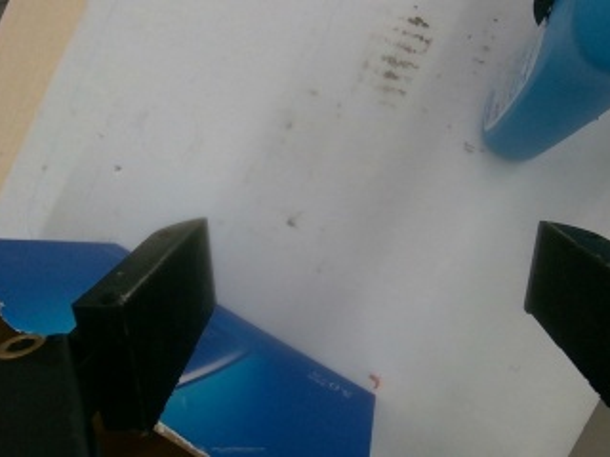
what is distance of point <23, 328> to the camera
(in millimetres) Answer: 179 millimetres.
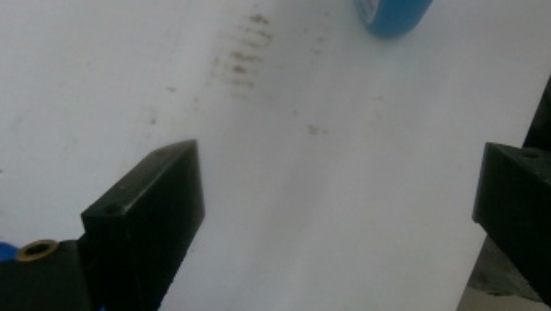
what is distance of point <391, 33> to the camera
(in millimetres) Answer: 274 millimetres.
